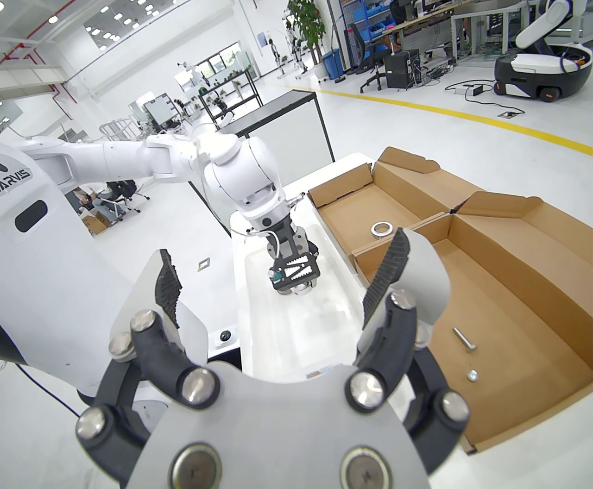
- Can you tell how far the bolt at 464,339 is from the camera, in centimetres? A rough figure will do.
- Roughly 33 cm
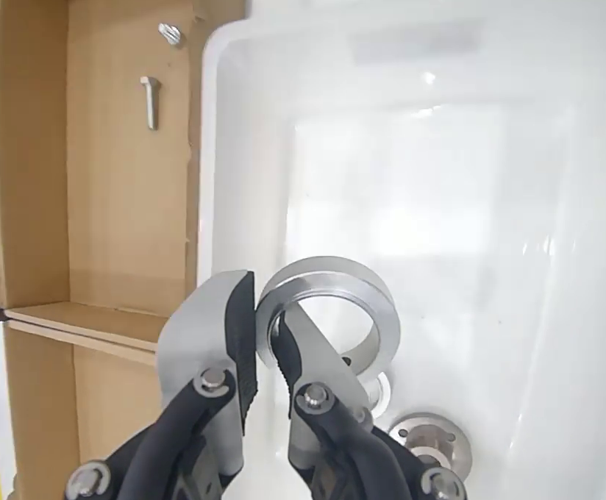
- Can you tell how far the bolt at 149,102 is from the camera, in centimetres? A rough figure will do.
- Roughly 31 cm
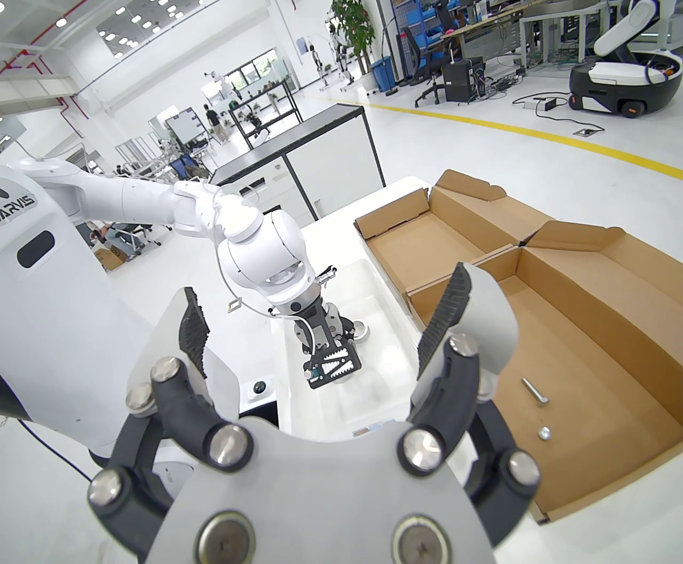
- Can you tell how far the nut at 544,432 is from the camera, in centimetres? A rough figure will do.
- Roughly 29 cm
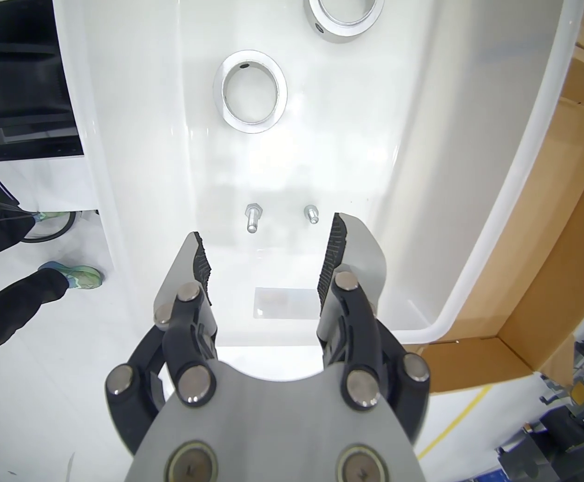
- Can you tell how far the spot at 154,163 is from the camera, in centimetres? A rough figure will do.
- Roughly 17 cm
